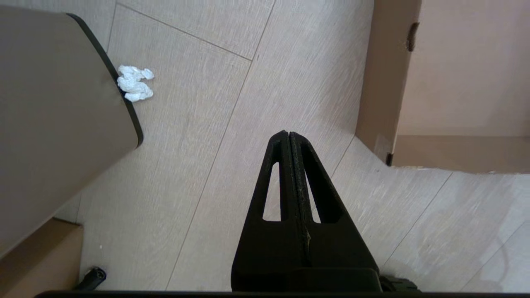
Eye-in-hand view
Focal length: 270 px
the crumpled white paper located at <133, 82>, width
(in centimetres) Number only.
4.2
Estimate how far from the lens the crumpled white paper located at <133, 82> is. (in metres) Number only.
0.398
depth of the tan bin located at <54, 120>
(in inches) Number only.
11.0
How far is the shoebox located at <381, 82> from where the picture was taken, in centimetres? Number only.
35.4
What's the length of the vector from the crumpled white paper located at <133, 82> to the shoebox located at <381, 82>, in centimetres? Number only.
35.3
